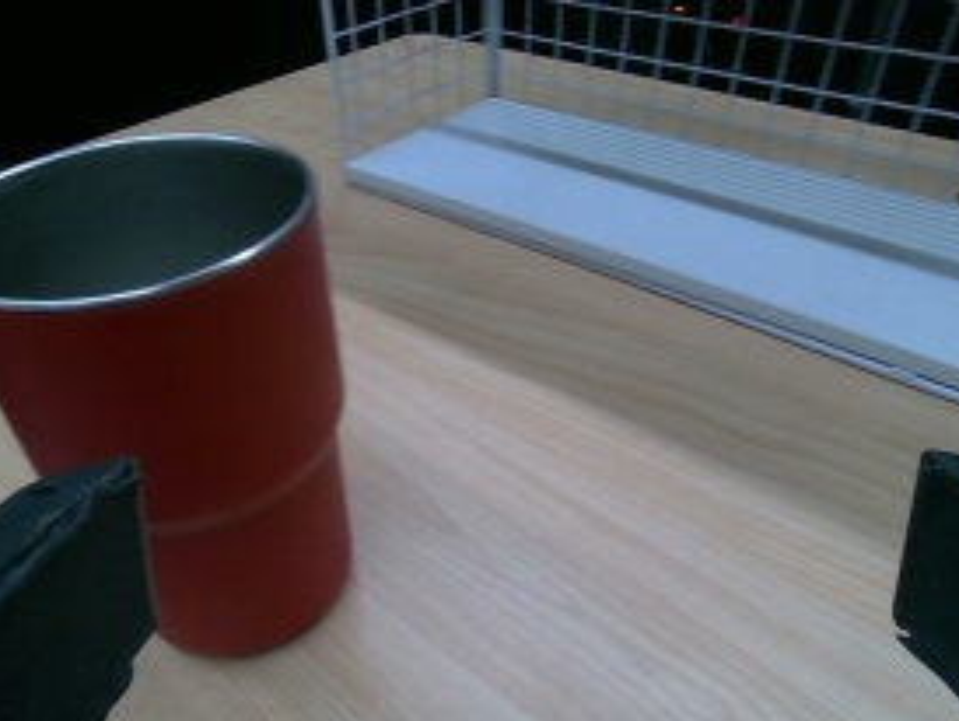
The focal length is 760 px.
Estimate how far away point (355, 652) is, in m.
0.232
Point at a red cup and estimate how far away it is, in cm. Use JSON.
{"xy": [155, 376], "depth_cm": 15.3}
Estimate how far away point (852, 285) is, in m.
0.350
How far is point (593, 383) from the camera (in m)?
0.327
